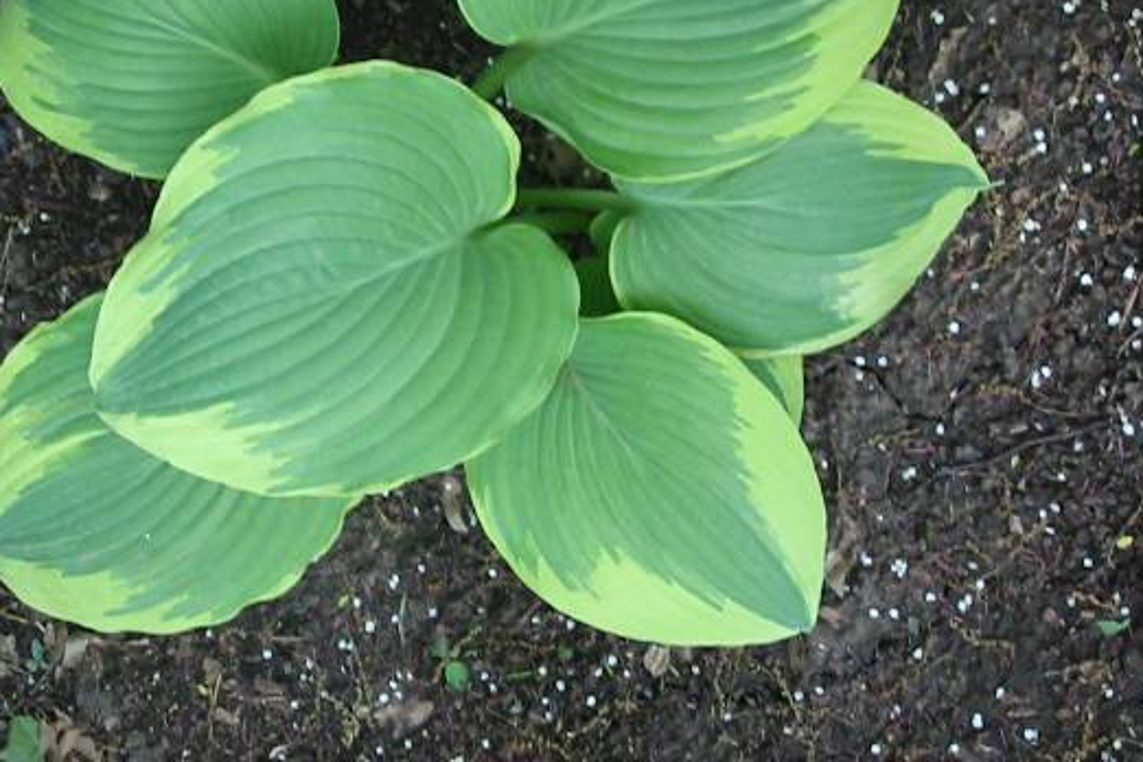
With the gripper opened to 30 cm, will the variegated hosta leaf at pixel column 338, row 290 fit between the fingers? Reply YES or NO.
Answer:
YES.
